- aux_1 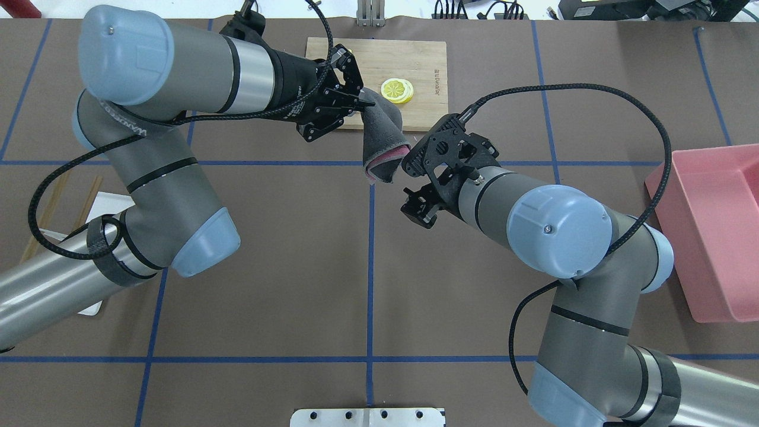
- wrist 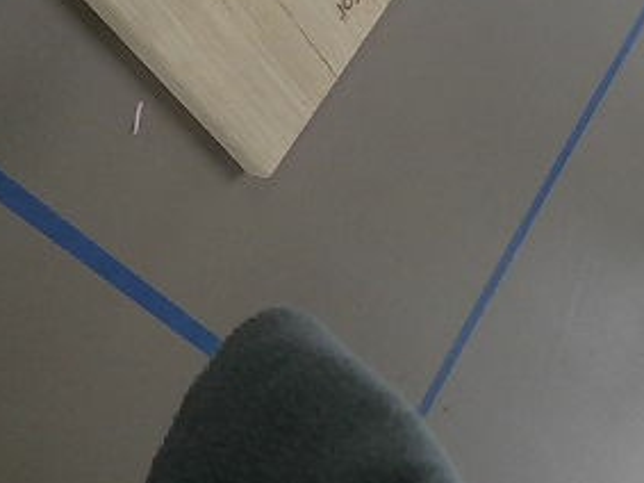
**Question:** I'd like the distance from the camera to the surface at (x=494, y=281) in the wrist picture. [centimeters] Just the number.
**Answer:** 69

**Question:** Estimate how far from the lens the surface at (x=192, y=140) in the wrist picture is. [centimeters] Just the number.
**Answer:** 49

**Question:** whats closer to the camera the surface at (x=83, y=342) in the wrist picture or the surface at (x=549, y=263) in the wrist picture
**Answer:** surface at (x=83, y=342) in the wrist picture

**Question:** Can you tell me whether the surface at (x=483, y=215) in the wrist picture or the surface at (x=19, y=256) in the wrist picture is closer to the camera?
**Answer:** surface at (x=19, y=256) in the wrist picture

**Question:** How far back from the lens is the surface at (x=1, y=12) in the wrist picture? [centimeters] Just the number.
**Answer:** 41

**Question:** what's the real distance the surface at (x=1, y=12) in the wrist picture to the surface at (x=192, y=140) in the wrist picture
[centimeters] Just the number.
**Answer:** 11

